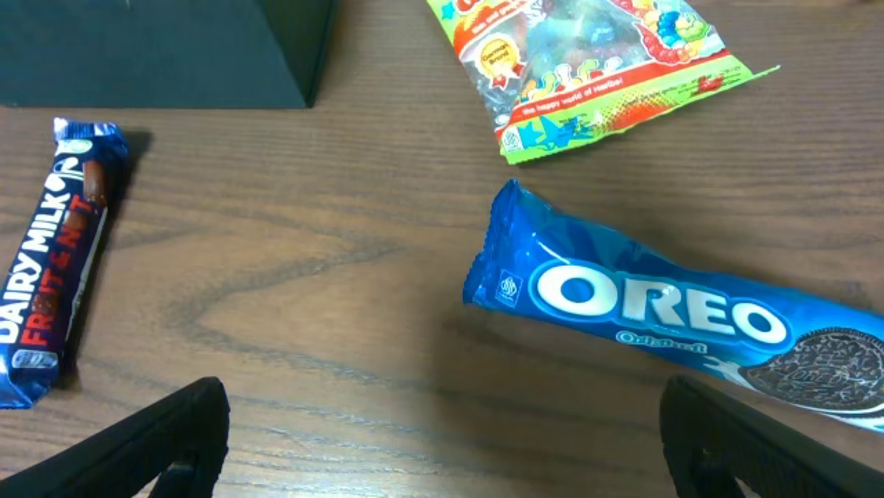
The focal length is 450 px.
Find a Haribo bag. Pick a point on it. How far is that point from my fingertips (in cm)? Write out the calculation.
Where the fingertips would meet: at (437, 411), depth ≈ 9.5 cm
Haribo bag: at (582, 67), depth ≈ 23.1 cm
Forward = object depth - fingertip depth = 23.1 - 9.5 = 13.6 cm
Right of the fingertips ≈ 7.5 cm
Down from the fingertips ≈ -12.8 cm
Total distance = sqrt(forward^2 + right^2 + down^2) = sqrt(13.6^2 + 7.5^2 + (-12.8)^2) = 20.1 cm
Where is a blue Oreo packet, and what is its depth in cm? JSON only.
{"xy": [562, 271], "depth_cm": 17.3}
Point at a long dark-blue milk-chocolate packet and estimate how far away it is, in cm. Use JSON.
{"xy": [42, 295], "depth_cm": 20.2}
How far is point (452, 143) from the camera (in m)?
0.246
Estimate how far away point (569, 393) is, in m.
0.192
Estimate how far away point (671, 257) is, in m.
0.213
